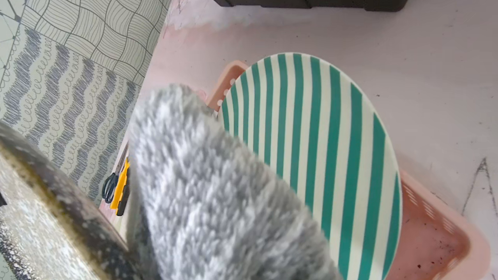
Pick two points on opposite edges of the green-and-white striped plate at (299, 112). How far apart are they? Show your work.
True size ≈ 20.0 cm
Opposite edges: (256, 63), (397, 241)
Size in the image = √((397 - 256)² + (241 - 63)²) = 227 px
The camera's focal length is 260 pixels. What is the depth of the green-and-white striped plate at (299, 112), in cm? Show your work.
Depth = focal length × true size / size in the image = 260 × 20.0 / 227 = 22.9 cm
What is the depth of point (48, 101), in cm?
60.0
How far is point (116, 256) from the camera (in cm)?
9.5
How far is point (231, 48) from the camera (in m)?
0.461
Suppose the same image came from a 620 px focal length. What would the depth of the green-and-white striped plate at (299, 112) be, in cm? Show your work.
Depth = focal length × true size / size in the image = 620 × 20.0 / 227 = 54.6 cm
